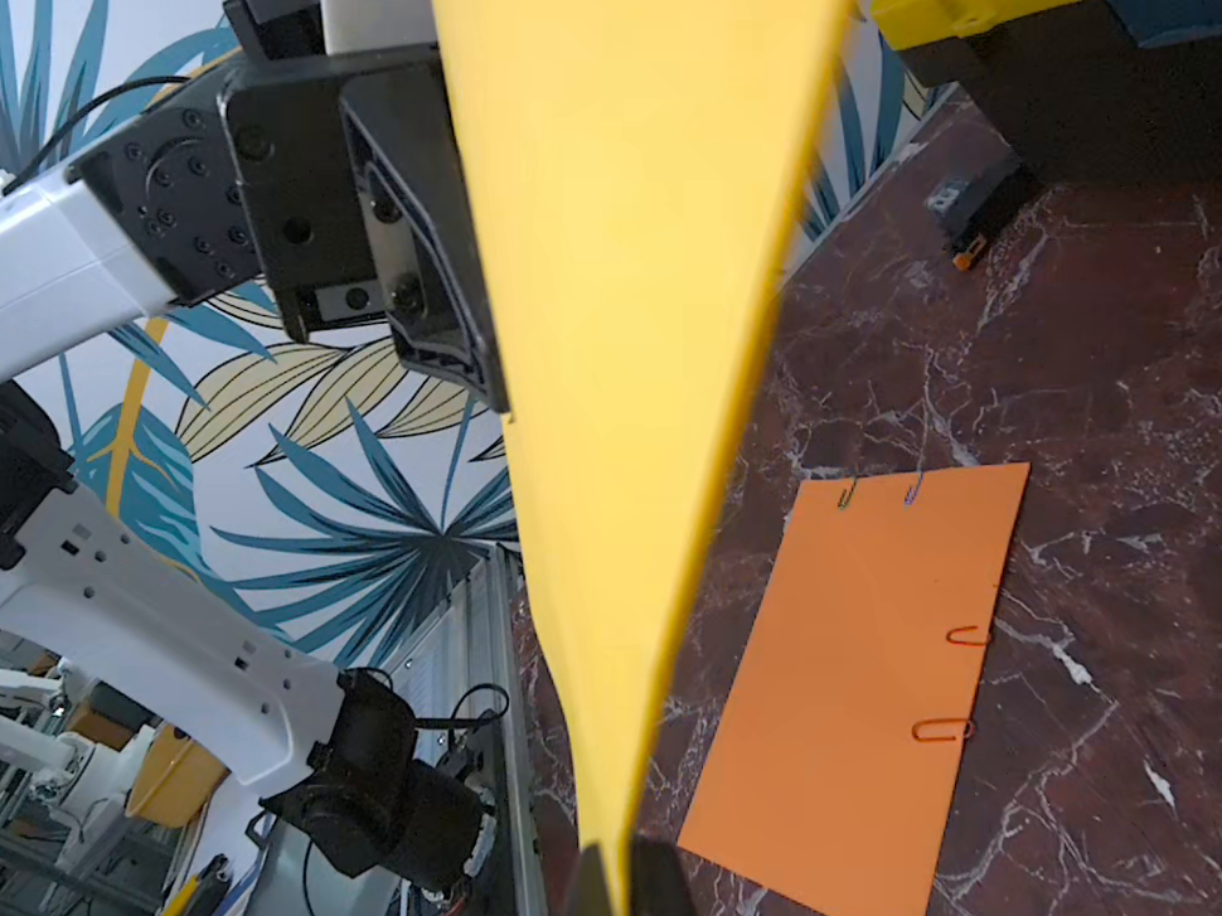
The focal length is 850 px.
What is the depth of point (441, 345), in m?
0.185
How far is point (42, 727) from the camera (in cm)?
132.3
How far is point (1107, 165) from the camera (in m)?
0.470
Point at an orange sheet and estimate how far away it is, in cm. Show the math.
Position in the image: (823, 794)
Opposite edges: (797, 899), (895, 475)
Apparent span = √((895 - 797)² + (899 - 475)²) = 435 px
Actual span ≈ 20.9 cm
Distance from the camera = focal length · actual span / apparent span = 850 · 20.9 / 435 = 40.8 cm
